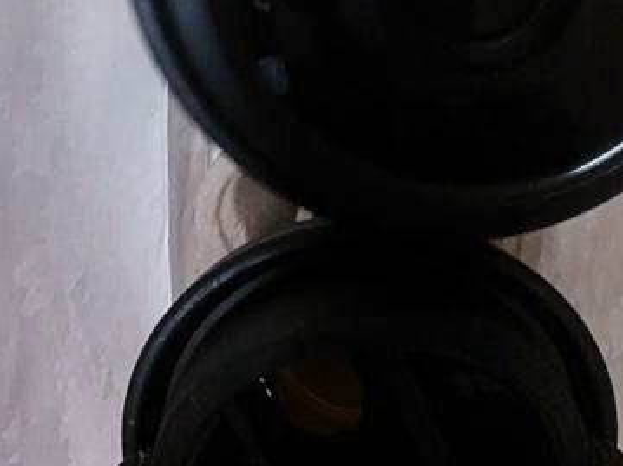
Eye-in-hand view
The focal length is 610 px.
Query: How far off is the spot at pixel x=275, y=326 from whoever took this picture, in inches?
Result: 3.2 in
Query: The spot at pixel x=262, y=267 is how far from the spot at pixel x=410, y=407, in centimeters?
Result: 3.1 cm
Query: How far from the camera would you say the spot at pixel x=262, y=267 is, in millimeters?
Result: 94 mm
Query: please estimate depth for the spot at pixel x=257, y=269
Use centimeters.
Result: 9.4 cm
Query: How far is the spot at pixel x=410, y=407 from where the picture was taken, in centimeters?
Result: 8.2 cm
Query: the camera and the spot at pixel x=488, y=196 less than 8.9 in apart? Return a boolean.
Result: true
